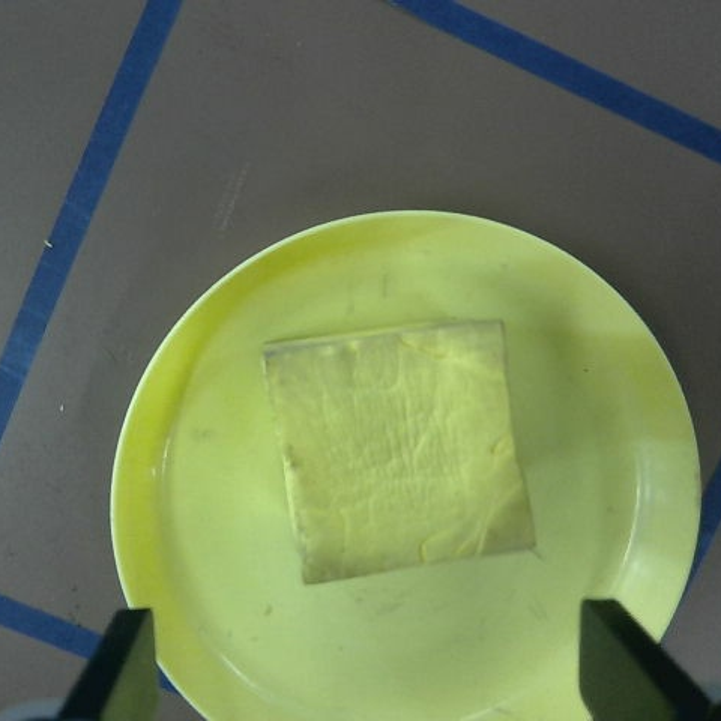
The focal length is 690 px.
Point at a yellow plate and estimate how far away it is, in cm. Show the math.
Position in the image: (461, 639)
Edge pixels: (114, 466), (697, 466)
Apparent size = 697 - 114 = 583 px
Real size ≈ 18.6 cm
Distance = focal length × real size / apparent size = 690 × 18.6 / 583 = 22.0 cm
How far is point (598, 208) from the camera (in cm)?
23.1
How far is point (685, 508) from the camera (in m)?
0.23
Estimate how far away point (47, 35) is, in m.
0.22
